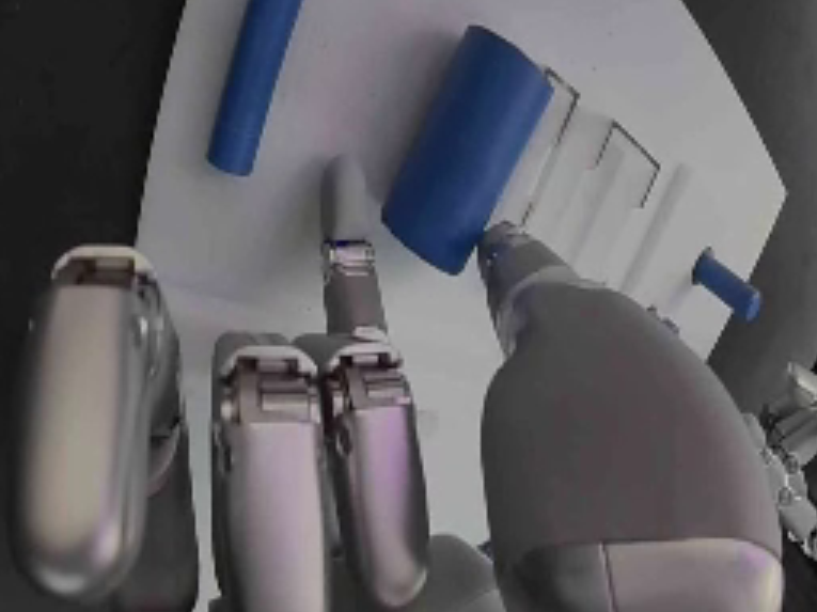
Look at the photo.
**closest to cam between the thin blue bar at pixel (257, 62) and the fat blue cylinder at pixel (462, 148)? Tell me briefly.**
The closer one is the thin blue bar.

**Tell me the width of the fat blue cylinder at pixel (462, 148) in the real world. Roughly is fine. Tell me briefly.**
Just about 31 mm.

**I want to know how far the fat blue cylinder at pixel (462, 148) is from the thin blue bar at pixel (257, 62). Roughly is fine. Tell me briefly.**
Estimated: 62 mm.

